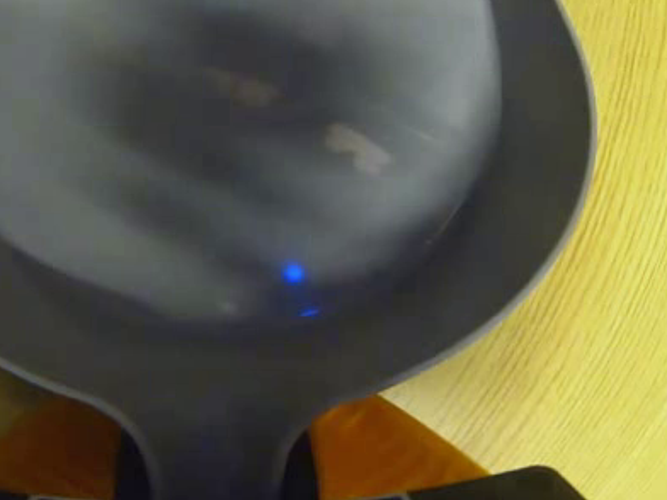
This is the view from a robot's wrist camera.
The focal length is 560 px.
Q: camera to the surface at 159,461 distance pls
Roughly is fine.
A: 97 millimetres
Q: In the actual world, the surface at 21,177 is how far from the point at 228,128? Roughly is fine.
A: 66 millimetres
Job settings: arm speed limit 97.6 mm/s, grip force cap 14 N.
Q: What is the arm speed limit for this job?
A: The arm speed limit is 97.6 mm/s.
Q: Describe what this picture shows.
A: A blurry close-up of a dark grey, rounded object with a shiny inner area and a small blue spot of light, with orange parts visible below it.
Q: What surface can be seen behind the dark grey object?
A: It is a light yellowish surface that looks like wood.
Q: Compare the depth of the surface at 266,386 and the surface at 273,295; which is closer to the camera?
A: the surface at 266,386
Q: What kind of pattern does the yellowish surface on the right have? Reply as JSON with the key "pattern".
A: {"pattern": "wood grain"}
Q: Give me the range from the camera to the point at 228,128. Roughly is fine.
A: 149 millimetres
